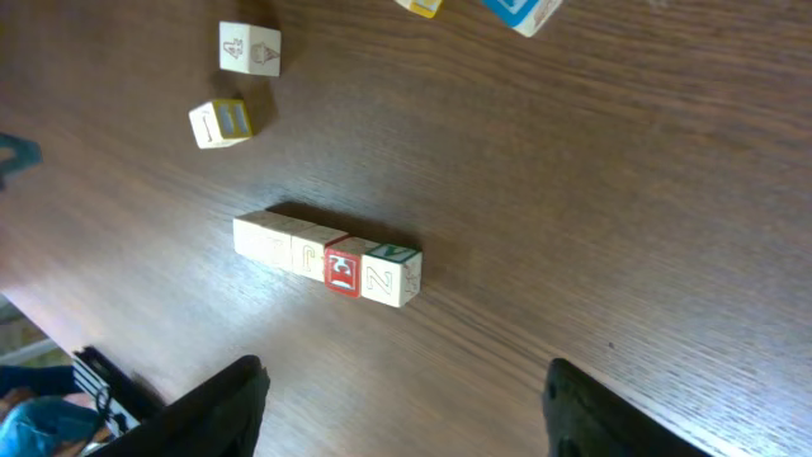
### fingertips—the pale block at pixel (390,262) distance (mm)?
~163 millimetres

